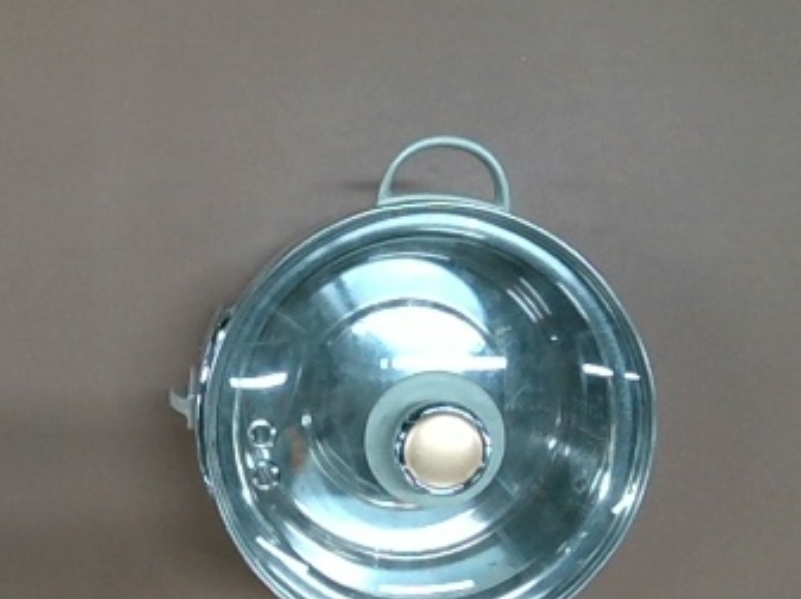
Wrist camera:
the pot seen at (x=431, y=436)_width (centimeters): 27
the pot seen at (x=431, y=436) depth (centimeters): 47
